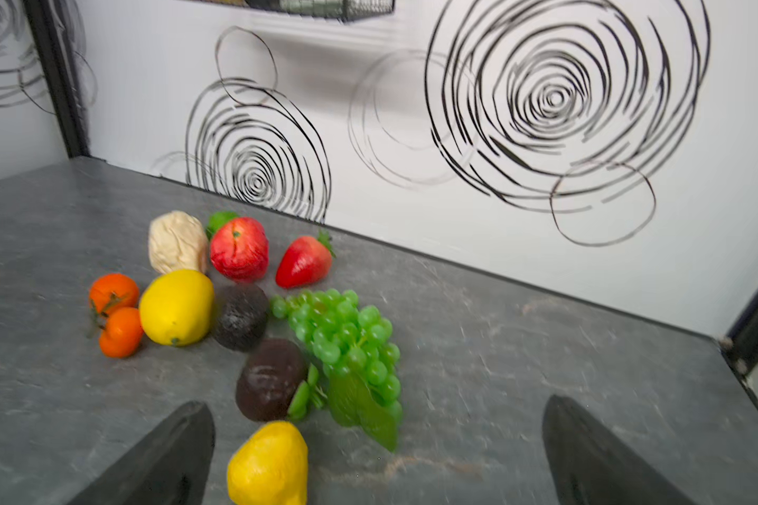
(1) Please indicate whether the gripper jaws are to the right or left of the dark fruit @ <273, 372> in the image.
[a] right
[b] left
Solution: a
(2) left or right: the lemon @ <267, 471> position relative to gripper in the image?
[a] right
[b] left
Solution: b
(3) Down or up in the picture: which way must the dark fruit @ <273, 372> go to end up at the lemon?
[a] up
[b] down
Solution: b
